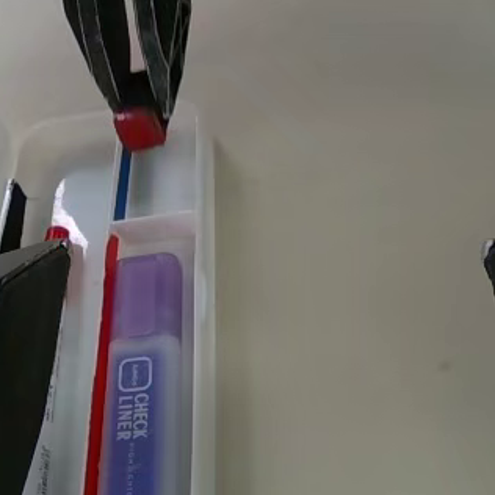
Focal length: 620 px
Prompt: Planning a pinch grasp on the translucent purple cap: how wide is it? In inches, please. Digits only.
Response: 1.0

Prompt: Which of the purple marker and the translucent purple cap is at the greater distance from the camera?
Response: translucent purple cap

Prompt: Measure the purple marker @ (143, 483) to the translucent purple cap @ (151, 279), straight line. In inches, please. Digits only.
Response: 2.9

